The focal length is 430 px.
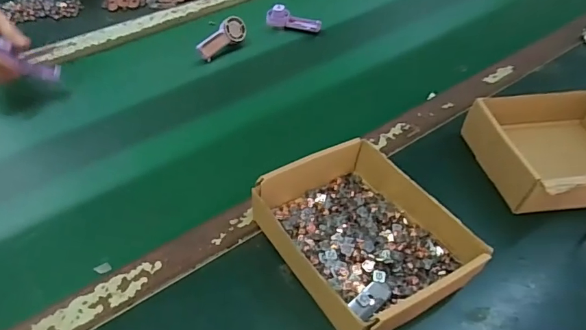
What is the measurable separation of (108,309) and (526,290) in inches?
14.79

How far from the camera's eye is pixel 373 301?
1.252 ft

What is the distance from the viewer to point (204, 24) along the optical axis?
76.5 centimetres

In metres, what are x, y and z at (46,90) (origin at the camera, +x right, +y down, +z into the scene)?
(-0.345, -0.105, 0.565)

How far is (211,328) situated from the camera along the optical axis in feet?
1.179

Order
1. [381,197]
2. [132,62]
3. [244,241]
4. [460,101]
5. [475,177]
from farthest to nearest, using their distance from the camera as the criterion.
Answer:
1. [132,62]
2. [460,101]
3. [475,177]
4. [381,197]
5. [244,241]

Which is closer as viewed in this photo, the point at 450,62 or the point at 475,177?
the point at 475,177

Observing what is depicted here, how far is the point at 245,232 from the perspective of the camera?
0.436m

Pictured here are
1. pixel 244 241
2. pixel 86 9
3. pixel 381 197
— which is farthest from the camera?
pixel 86 9

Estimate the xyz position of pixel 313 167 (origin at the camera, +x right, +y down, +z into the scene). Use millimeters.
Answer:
(19, 3, 452)

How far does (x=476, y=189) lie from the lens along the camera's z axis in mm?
518

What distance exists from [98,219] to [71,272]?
65mm

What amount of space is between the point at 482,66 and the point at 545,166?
26.8 centimetres

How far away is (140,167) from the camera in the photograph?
0.501 meters

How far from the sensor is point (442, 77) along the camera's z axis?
65.8 centimetres

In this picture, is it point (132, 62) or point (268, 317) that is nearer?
point (268, 317)

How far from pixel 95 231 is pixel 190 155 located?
0.146 metres

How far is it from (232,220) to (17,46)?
0.396m

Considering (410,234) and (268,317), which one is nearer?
(268,317)

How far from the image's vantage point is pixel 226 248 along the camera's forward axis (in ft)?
1.381

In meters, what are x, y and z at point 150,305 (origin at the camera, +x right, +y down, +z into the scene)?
(-0.127, 0.125, 0.367)

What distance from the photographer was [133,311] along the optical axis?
0.360m

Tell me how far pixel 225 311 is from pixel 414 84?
1.408 ft
